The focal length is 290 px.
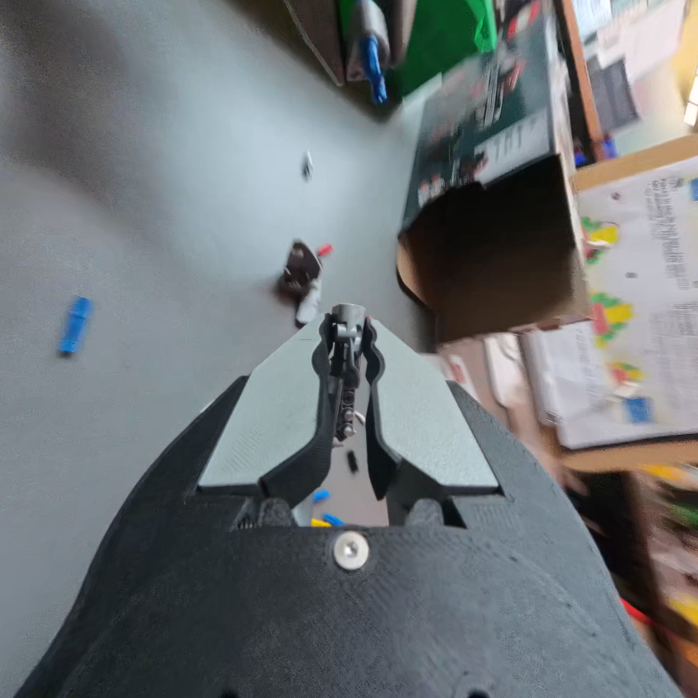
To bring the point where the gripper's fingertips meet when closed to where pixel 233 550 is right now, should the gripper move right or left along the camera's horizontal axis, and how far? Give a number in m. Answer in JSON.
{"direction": "left", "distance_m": 0.019}

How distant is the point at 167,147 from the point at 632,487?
2030 mm

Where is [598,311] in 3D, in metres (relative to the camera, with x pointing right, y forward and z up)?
(0.283, 0.332, 0.043)

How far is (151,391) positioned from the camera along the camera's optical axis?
0.463 feet

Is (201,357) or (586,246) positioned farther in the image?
(586,246)

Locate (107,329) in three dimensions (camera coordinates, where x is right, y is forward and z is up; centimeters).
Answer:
(-11.0, 13.3, 0.9)

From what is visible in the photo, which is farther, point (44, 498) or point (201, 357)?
point (201, 357)

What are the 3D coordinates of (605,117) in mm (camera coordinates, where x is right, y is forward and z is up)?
(1616, 1848, 1460)

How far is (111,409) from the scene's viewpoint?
0.130 m

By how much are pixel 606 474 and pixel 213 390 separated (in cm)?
204.8

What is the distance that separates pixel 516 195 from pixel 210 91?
0.311 meters

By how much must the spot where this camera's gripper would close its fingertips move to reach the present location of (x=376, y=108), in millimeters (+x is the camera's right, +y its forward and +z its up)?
(31, 166, 248)

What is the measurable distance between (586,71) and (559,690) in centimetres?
205.1

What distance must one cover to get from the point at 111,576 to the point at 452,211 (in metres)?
0.444

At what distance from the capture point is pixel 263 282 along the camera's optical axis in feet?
0.630

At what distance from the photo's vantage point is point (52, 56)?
132mm

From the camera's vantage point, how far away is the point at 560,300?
9.93 inches

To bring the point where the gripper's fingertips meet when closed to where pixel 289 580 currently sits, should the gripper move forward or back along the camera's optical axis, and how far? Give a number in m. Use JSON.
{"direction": "back", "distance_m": 0.107}

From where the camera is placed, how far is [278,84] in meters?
0.225

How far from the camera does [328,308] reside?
0.228 metres

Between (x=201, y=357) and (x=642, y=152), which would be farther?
(x=642, y=152)

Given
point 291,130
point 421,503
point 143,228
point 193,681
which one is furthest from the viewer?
point 291,130

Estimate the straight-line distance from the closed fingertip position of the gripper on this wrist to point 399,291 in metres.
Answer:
0.161

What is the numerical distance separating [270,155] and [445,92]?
306 millimetres

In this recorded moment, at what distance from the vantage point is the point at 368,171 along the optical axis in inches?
11.46

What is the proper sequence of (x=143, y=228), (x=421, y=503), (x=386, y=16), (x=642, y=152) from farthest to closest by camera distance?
(x=642, y=152)
(x=143, y=228)
(x=386, y=16)
(x=421, y=503)

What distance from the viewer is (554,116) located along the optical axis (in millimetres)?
234
